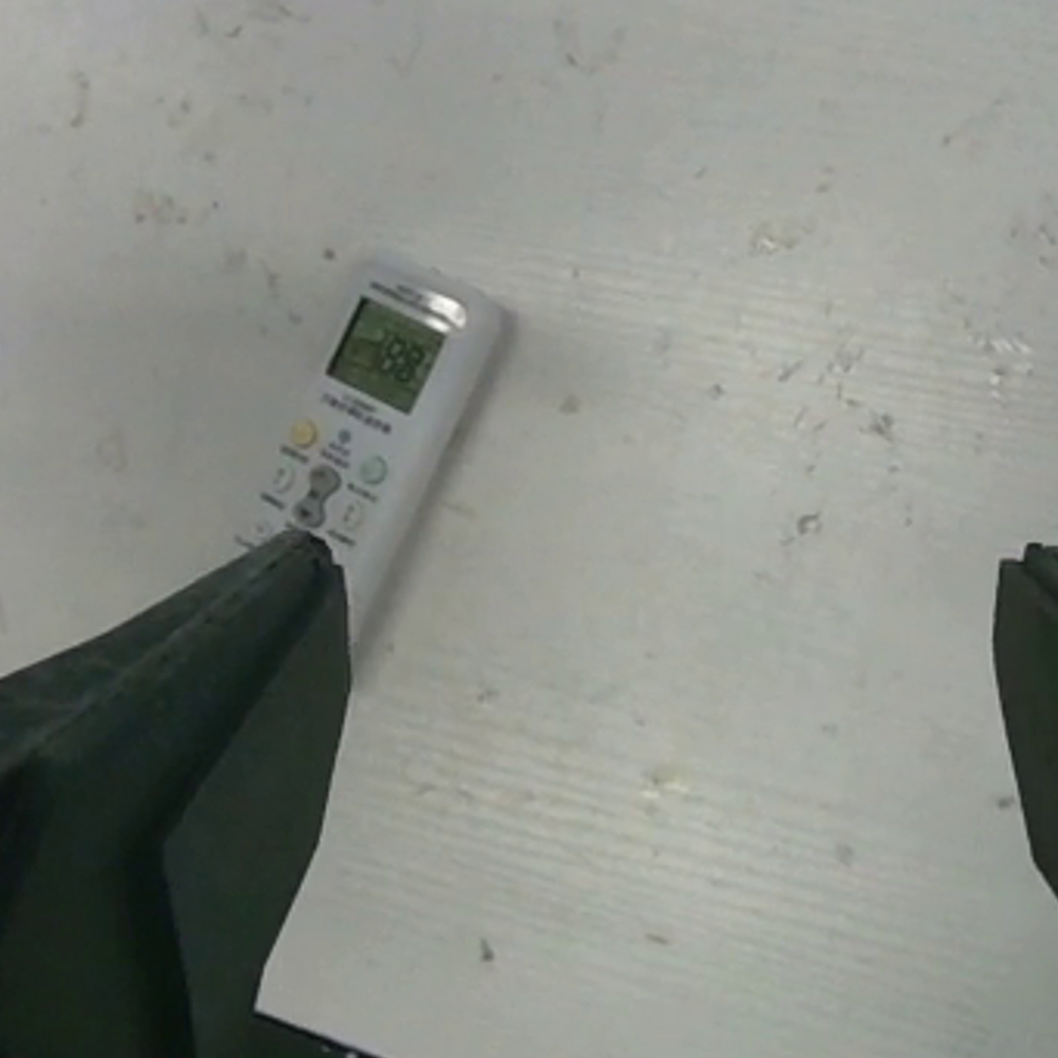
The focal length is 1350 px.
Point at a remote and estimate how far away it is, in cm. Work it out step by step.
Pixel: (361, 454)
Opposite edges: (306, 404), (439, 464)
Apparent span = √((439 − 306)² + (464 − 404)²) = 146 px
True span ≈ 4.3 cm
Depth = focal length × true span / apparent span = 1350 × 4.3 / 146 = 39.8 cm
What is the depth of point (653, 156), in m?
0.40
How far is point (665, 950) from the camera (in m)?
0.37
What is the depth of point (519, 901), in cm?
37.8
